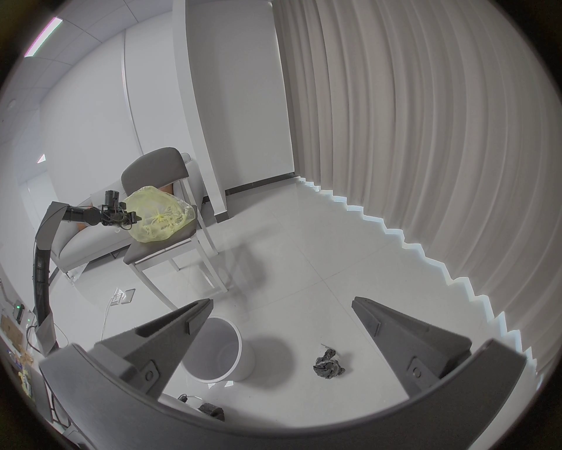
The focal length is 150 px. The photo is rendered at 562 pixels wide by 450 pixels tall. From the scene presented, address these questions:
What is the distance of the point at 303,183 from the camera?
6.916 ft

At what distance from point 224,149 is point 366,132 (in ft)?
5.468

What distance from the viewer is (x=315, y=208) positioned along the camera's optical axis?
4.791 ft

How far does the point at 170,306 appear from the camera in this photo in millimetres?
672

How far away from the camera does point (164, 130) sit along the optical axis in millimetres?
1401

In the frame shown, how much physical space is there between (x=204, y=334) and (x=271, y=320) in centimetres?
30.9

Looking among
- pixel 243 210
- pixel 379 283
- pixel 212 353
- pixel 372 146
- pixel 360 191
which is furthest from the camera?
pixel 243 210

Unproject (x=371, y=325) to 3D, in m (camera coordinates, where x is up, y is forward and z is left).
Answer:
(-0.056, 0.068, -0.051)

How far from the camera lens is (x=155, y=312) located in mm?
702

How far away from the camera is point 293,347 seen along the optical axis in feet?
1.755

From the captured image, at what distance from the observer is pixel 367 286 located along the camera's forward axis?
2.310 feet

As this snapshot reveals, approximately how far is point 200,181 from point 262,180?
0.889 m

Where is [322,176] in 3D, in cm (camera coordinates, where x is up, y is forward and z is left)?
(55.4, 163.5, -47.0)

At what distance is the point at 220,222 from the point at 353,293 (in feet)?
4.350

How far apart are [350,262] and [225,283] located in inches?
30.38

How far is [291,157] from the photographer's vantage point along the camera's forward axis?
7.208 feet

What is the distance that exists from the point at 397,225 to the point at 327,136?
1.047m

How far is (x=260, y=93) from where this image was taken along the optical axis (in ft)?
5.262

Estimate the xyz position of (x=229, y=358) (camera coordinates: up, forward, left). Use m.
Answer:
(-0.564, 0.502, 0.218)

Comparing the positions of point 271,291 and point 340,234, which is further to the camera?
point 340,234

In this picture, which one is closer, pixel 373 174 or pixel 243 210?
pixel 373 174

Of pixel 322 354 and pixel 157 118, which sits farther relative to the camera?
pixel 157 118

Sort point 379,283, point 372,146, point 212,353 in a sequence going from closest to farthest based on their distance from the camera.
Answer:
point 212,353 → point 379,283 → point 372,146
